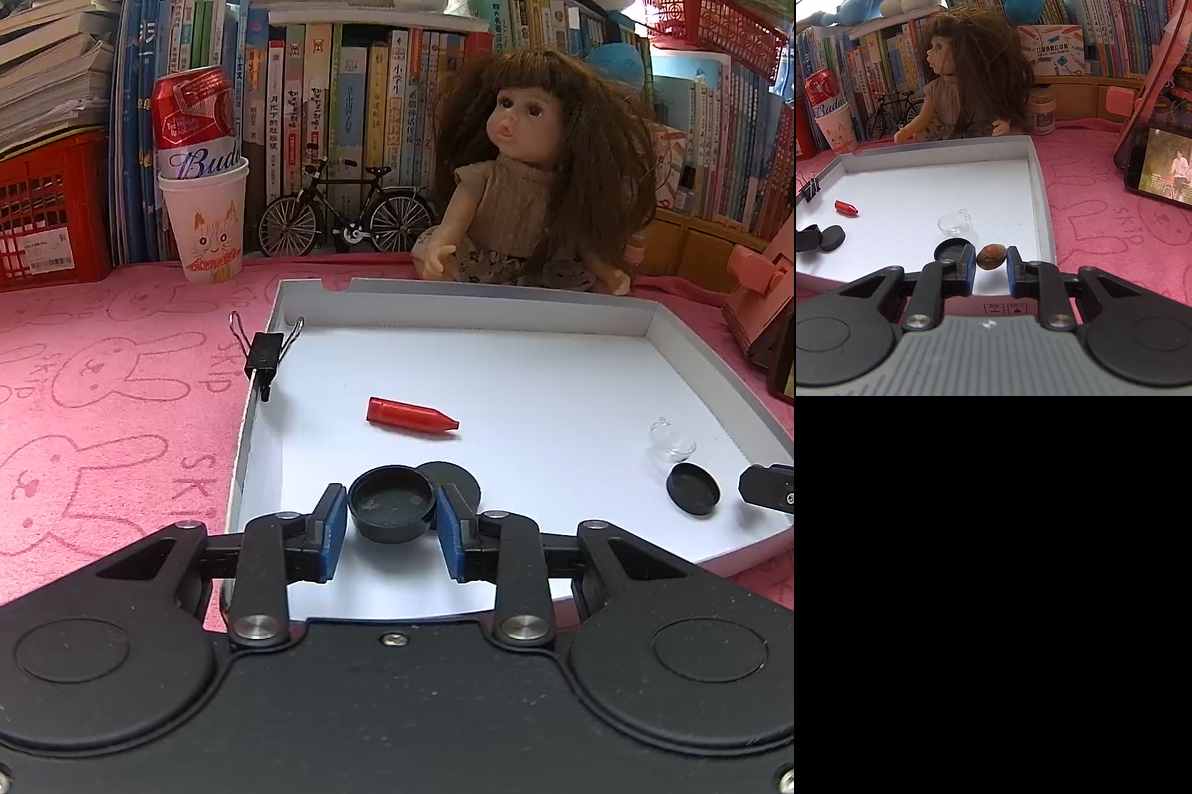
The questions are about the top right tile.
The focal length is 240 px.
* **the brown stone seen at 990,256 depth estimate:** 0.15 metres
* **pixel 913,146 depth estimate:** 0.33 metres
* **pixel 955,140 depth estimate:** 0.32 metres
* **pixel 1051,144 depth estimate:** 0.37 metres
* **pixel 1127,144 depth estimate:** 0.26 metres
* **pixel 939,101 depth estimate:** 0.36 metres
